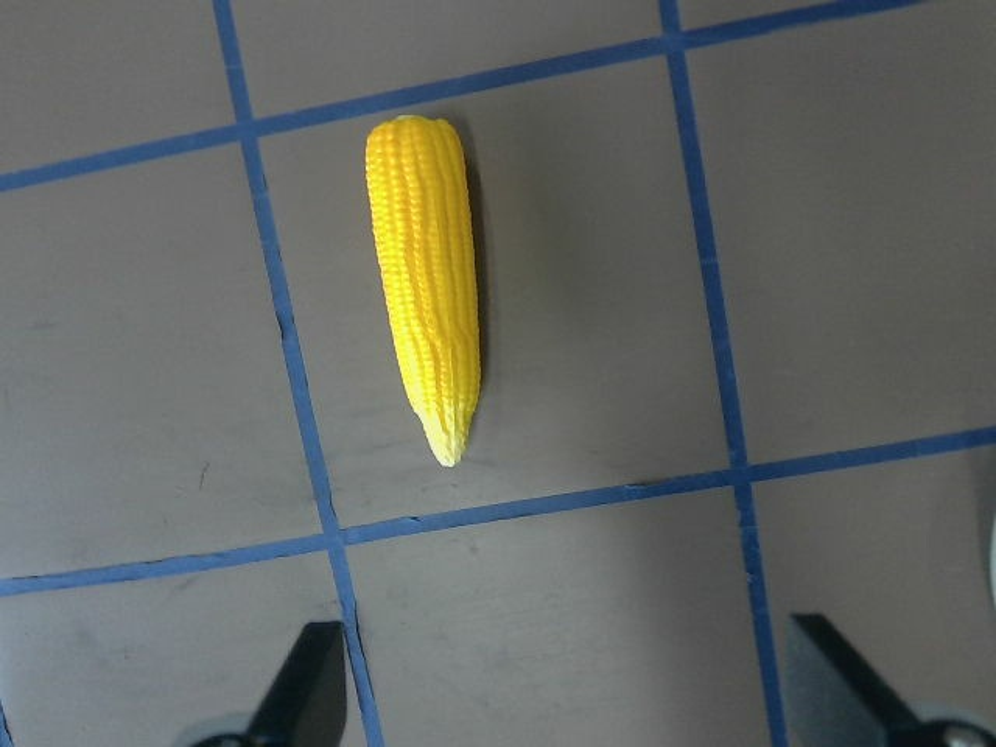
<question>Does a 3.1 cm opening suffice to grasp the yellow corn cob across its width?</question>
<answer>no</answer>
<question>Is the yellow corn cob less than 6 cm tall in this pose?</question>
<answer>yes</answer>
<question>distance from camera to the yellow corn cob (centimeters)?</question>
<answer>35.4</answer>
